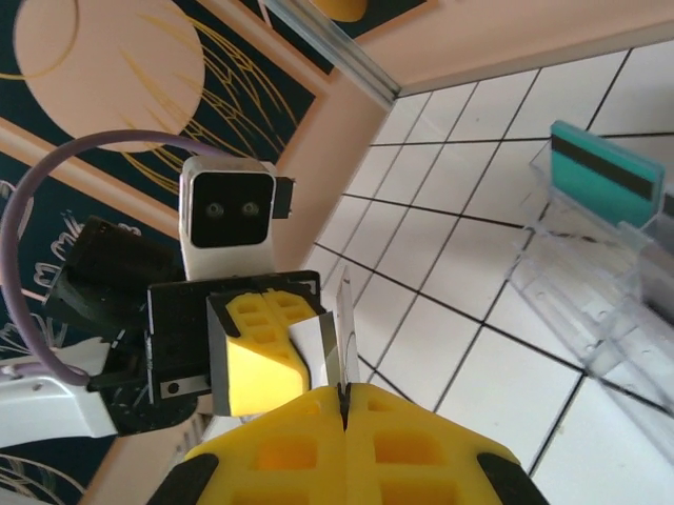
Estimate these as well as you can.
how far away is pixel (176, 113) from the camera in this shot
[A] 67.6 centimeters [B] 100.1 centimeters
[A] 67.6 centimeters

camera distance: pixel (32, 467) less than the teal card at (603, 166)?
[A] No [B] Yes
[A] No

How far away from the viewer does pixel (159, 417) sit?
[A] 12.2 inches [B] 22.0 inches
[A] 12.2 inches

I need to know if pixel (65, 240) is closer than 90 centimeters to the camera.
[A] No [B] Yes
[B] Yes

